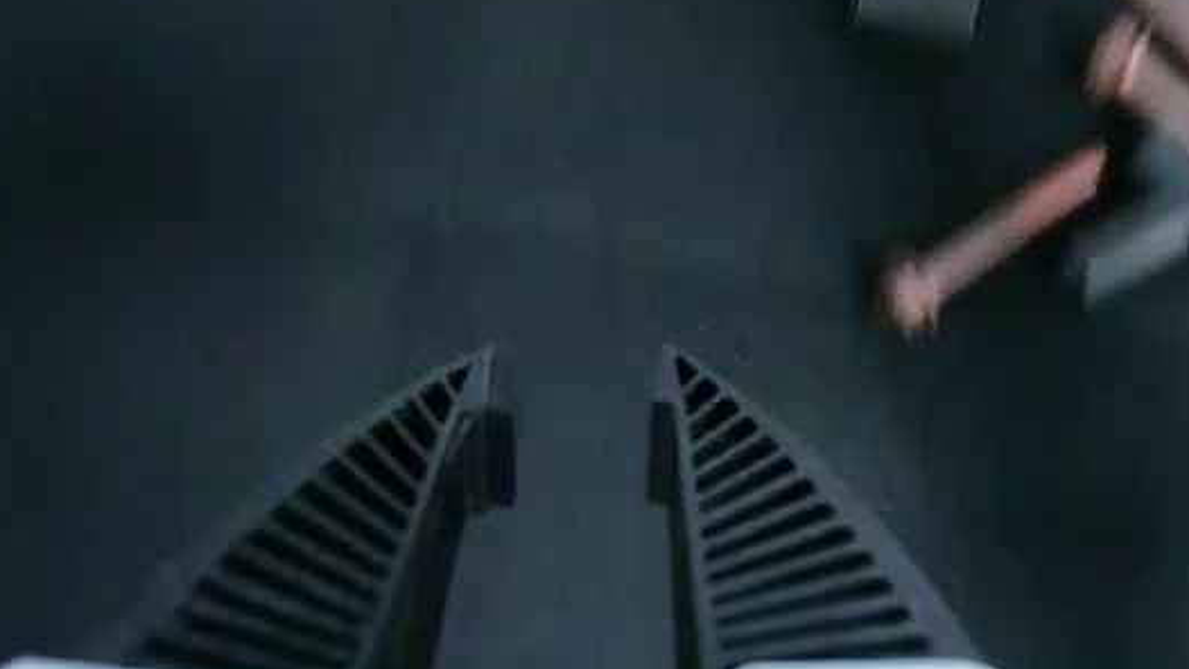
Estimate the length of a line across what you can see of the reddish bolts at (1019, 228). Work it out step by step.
True size ≈ 7.3 cm
Endpoints: (882, 310), (1100, 181)
Apparent size = √((1100 - 882)² + (310 - 181)²) = 253 px
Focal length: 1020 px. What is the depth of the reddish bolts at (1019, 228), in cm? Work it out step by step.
Depth = focal length × true size / apparent size = 1020 × 7.3 / 253 = 29.4 cm
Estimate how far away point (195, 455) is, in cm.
28.8
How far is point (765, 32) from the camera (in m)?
0.32
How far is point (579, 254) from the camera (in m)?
0.30
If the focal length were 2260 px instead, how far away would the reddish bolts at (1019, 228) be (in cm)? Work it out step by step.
Depth = focal length × true size / apparent size = 2260 × 7.3 / 253 = 65.2 cm
